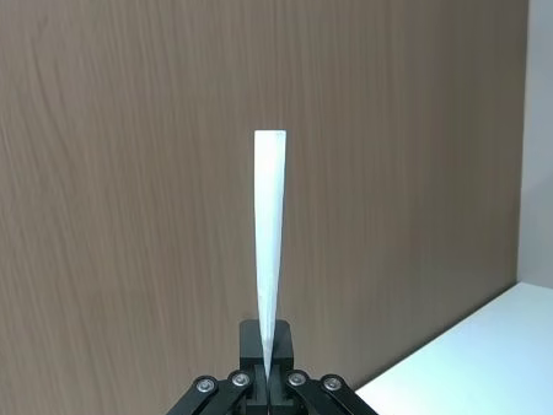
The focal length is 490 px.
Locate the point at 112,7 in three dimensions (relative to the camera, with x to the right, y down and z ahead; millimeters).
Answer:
(-108, -131, 316)

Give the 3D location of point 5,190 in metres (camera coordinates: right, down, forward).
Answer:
(-0.165, -0.010, 0.284)

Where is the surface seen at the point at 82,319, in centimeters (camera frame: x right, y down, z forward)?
(-13.5, 7.9, 32.7)

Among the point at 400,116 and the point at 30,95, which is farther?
the point at 400,116

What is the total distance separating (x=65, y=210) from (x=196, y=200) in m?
0.10

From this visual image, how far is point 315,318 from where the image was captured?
48.7 cm

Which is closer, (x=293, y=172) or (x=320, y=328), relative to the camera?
(x=293, y=172)

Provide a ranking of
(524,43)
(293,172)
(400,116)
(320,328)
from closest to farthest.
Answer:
(293,172) → (320,328) → (400,116) → (524,43)

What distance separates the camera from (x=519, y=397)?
0.52 m

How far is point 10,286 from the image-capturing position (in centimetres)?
29.2

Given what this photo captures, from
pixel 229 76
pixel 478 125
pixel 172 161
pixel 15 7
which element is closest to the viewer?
pixel 15 7

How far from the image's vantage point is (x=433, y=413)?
1.625 feet

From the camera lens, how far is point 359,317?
0.54 metres

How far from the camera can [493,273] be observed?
0.73 meters

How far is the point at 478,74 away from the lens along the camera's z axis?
24.60 inches

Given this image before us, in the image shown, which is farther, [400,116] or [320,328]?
[400,116]

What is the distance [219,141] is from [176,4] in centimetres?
10.4

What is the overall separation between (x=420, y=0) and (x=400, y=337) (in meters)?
0.38

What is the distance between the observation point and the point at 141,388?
1.195 feet

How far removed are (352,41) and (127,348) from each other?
1.117 ft

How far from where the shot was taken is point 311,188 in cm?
45.9

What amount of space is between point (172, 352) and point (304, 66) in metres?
0.27

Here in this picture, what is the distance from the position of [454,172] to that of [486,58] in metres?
0.15
